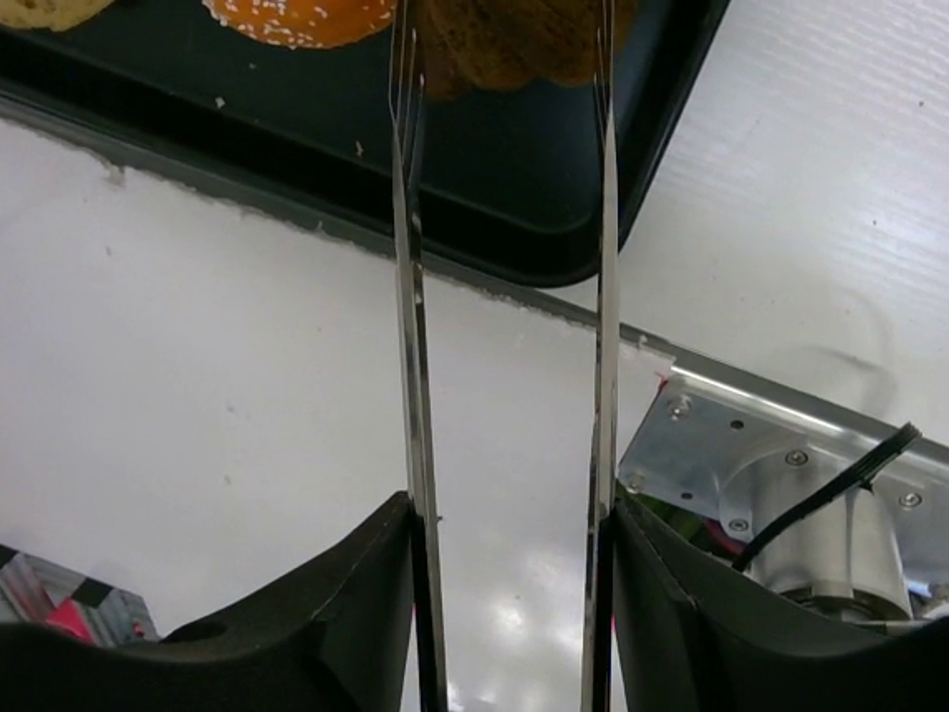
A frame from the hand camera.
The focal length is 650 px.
Measured against the claw, the black tray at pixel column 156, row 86 lies left.
Looking down the gripper's axis, the fingertips are behind the black tray by 8.3 inches.
